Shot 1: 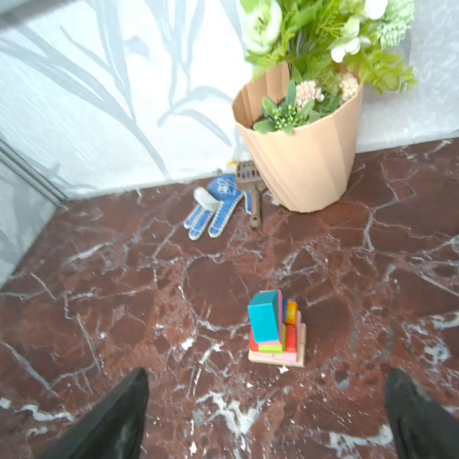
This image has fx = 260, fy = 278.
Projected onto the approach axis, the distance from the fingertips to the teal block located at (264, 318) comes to 16.0 cm.
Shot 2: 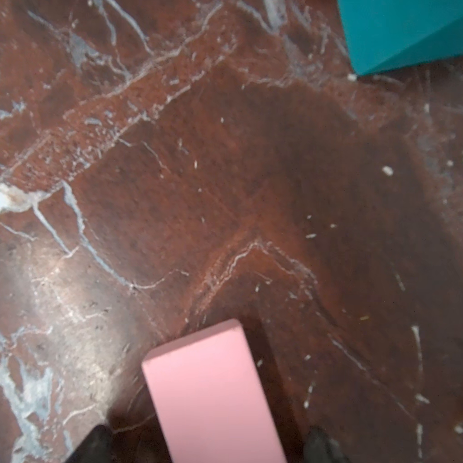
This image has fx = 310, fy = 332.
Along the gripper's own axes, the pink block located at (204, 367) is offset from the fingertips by 0.1 cm right, 2.6 cm up and 0.2 cm forward.
